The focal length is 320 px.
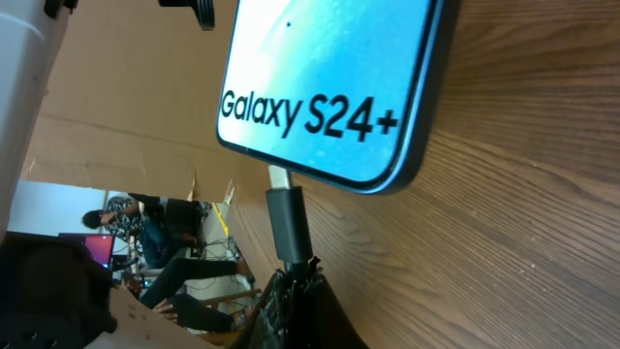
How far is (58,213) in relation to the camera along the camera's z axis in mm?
3290

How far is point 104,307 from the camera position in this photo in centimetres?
23.9

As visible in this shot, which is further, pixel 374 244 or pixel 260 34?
pixel 374 244

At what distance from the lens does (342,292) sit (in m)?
0.462

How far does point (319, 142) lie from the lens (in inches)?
2.80

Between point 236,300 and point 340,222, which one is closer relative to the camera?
point 340,222

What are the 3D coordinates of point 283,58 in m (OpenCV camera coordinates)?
(-0.006, -0.031, 0.084)

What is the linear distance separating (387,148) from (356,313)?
0.426 meters

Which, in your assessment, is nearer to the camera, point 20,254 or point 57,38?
point 57,38

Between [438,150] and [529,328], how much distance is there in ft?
0.625

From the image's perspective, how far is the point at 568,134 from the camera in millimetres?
263

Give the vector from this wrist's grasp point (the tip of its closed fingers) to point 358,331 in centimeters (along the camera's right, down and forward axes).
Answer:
(7.0, 17.9, 32.9)

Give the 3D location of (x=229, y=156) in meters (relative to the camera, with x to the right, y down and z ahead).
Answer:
(-0.212, -0.044, 0.855)

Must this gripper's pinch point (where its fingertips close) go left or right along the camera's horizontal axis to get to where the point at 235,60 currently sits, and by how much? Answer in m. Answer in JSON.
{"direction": "left", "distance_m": 0.023}

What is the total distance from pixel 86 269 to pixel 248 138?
0.242 metres

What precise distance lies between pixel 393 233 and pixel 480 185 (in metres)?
0.124

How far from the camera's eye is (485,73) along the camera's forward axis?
0.331 metres

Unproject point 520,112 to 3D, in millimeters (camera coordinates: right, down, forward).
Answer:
(203, -57, 296)

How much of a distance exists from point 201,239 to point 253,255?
284.1 centimetres

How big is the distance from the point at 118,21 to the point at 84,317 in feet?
2.038

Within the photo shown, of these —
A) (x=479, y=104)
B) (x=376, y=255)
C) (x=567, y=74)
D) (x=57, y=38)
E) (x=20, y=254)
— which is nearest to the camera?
(x=57, y=38)

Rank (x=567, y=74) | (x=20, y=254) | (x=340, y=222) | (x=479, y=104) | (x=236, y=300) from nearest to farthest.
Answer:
(x=20, y=254) → (x=567, y=74) → (x=479, y=104) → (x=340, y=222) → (x=236, y=300)

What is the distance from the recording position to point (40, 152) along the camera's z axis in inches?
25.66

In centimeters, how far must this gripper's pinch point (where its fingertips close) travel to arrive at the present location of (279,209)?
2.5

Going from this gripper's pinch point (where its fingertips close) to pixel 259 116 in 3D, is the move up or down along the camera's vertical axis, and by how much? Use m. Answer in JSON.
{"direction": "up", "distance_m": 0.051}

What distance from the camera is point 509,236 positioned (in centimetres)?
28.9

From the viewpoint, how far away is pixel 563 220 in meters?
0.257
